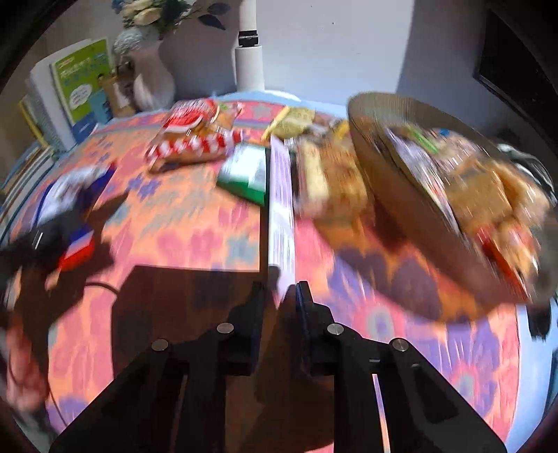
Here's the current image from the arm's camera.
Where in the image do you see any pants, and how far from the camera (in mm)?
I can't find the pants in this picture.
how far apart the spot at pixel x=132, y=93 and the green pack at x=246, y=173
Straight line: 463 mm.
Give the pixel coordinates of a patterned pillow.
I can't spot any patterned pillow.
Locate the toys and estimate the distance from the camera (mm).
I can't see the toys here.
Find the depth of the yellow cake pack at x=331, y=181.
145 mm, roughly.
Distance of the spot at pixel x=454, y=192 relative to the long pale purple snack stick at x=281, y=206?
About 148 mm apart.
